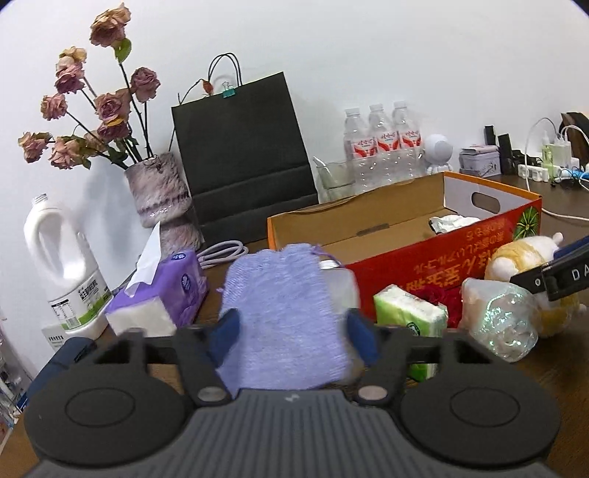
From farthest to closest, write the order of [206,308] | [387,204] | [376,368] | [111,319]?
1. [387,204]
2. [206,308]
3. [111,319]
4. [376,368]

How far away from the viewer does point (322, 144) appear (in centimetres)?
62.0

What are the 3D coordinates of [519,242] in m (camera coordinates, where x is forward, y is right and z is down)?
(0.184, 0.201, -0.004)

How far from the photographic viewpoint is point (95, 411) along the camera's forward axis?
0.04m

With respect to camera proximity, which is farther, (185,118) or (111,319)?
(185,118)

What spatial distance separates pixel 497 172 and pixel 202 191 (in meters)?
0.74

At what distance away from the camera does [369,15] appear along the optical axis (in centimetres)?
49.2

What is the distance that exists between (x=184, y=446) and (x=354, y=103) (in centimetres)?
68.5

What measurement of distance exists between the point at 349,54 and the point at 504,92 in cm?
51.5

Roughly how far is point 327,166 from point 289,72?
0.811 ft

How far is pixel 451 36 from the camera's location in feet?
1.65

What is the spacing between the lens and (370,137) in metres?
0.57

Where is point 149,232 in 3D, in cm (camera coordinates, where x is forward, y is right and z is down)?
(66.6, -38.3, -3.6)

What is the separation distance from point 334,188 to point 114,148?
51.6 centimetres

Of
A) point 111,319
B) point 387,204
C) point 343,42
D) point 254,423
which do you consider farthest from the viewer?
point 343,42

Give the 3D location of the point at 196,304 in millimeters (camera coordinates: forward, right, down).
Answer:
(339, -126, 75)

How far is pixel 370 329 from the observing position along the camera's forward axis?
0.342 ft

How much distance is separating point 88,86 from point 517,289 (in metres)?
0.92

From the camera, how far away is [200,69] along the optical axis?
530 millimetres

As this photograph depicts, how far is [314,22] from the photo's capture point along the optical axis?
501 mm

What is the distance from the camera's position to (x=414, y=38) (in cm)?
51.4

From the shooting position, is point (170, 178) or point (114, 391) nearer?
point (114, 391)

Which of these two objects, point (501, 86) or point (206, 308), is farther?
point (501, 86)
